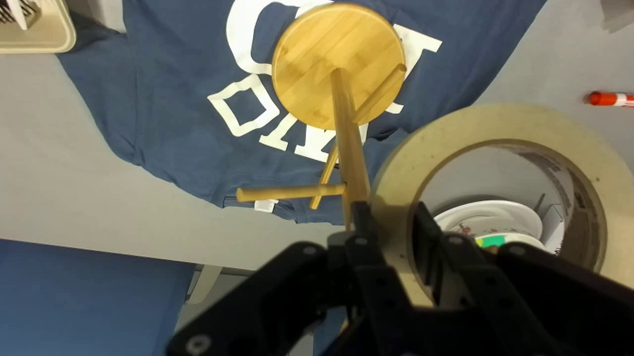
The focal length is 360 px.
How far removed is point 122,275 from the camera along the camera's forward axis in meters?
0.942

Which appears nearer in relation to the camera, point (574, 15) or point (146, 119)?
point (574, 15)

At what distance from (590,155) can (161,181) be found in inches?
22.84

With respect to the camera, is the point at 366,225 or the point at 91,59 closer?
the point at 366,225

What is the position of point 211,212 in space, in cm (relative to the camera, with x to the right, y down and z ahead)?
(-18.8, 5.9, 64.3)

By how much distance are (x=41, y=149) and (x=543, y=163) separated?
65.0 cm

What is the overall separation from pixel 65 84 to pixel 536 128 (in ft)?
1.782

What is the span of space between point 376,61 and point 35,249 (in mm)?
962

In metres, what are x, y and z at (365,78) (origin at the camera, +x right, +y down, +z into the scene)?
(0.058, -0.125, 0.450)

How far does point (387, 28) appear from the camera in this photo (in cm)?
40.9

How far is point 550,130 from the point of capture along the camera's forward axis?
13.8cm

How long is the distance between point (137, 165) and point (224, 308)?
54.6cm

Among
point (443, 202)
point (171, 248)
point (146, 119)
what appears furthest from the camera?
point (171, 248)

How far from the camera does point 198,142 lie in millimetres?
533

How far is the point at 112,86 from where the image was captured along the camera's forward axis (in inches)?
18.52

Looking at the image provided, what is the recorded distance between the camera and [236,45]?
1.425 ft

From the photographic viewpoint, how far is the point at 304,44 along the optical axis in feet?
1.396

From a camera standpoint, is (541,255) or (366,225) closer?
(541,255)

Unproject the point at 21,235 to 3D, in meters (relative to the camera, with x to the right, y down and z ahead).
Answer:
(-0.566, 0.108, 0.693)

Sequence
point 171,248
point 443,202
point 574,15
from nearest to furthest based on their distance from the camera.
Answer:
point 574,15
point 443,202
point 171,248

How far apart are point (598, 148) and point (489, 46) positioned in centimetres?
33.8

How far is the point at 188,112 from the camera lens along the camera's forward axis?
498 mm

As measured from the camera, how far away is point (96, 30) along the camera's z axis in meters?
0.421
